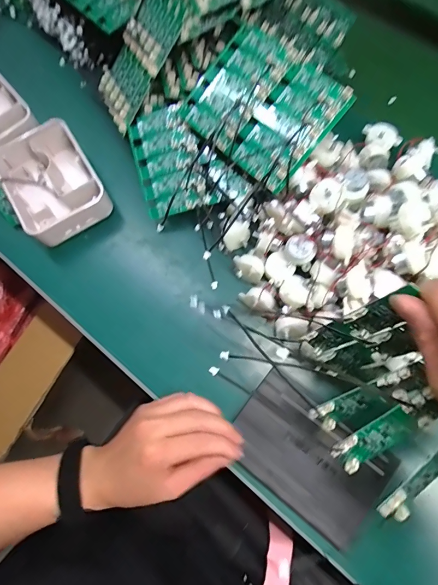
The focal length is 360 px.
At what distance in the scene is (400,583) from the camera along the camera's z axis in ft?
1.152

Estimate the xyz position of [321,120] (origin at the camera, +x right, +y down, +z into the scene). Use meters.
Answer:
(0.104, -0.173, 0.361)

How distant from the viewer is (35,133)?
0.421 m

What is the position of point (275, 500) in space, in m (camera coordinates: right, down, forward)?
(0.055, 0.204, 0.352)

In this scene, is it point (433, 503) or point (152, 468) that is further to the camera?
point (433, 503)

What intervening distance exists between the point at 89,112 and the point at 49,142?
99 mm

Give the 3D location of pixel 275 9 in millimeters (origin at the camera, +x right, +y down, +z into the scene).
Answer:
(66, -328, 417)

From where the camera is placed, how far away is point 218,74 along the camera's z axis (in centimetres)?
38.7

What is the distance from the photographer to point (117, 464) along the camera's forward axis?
1.063ft

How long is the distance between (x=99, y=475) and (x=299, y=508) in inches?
7.58

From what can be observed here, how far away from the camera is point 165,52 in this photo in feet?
1.247

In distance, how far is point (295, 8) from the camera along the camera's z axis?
16.52 inches

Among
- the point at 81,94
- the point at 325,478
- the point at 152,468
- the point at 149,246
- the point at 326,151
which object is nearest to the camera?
the point at 152,468

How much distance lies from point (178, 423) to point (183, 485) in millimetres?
57

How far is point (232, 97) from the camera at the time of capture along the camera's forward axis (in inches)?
15.17

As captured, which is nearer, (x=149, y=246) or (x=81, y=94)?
(x=149, y=246)

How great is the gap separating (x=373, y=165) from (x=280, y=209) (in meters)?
0.140

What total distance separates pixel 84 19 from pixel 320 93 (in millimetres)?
326

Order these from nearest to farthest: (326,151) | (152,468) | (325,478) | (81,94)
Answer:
1. (152,468)
2. (325,478)
3. (326,151)
4. (81,94)

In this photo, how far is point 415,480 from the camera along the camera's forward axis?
269mm

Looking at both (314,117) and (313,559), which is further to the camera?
(313,559)

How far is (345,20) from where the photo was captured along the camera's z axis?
0.447 metres
